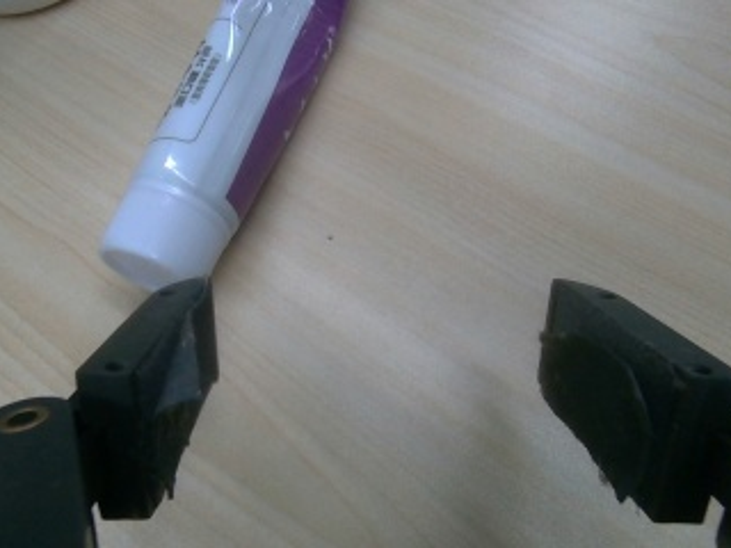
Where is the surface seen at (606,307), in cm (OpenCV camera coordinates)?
(3.8, 0.5, 8.2)

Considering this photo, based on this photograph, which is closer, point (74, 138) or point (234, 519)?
point (234, 519)

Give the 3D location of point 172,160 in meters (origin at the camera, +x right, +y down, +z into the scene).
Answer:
(-0.048, -0.028, 0.121)

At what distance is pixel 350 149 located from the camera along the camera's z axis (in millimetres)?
159

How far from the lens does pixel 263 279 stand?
0.14 m

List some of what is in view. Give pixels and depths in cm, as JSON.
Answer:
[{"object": "tube", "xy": [227, 117], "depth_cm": 12.9}]

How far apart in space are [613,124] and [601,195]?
29 mm

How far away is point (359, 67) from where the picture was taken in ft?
0.57

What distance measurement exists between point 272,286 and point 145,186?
4.3 centimetres

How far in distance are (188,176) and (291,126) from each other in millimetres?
43

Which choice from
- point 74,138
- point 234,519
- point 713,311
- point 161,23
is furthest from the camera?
point 161,23

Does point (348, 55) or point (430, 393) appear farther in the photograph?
point (348, 55)

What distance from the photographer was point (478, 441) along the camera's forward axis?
123mm

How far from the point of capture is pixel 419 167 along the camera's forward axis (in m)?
0.16

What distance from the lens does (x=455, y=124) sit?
0.16 m

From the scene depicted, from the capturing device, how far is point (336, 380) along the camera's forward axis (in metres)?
0.13

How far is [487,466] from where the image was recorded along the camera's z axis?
0.12 m

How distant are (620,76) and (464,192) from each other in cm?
7.3
